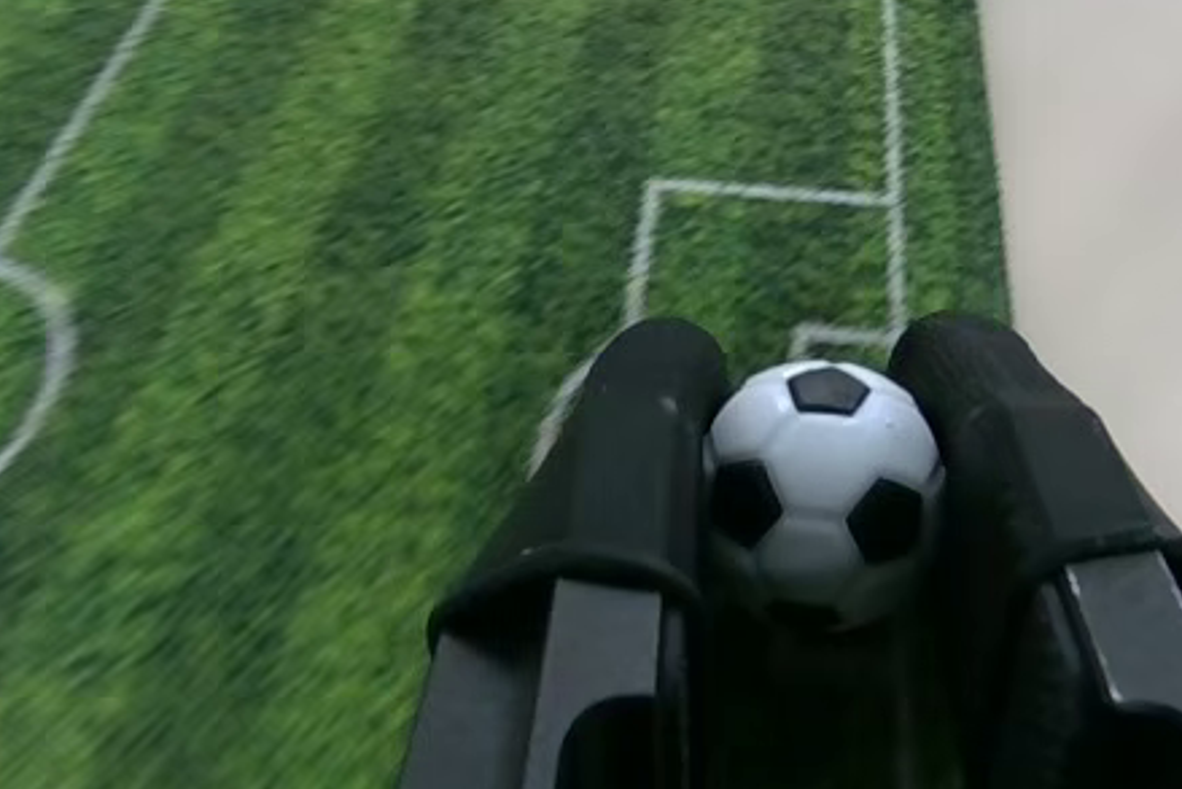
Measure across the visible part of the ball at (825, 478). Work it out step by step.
Actual size ≈ 2.1 cm
Edges: (825, 362), (825, 631)
Size in pixels = 631 - 362 = 269 px
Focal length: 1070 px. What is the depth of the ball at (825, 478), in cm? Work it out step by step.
Depth = focal length × actual size / size in pixels = 1070 × 2.1 / 269 = 8.4 cm
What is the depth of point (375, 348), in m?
0.11
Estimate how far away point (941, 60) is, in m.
0.14
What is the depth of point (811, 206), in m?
0.13
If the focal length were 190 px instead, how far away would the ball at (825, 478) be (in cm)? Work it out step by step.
Depth = focal length × actual size / size in pixels = 190 × 2.1 / 269 = 1.5 cm
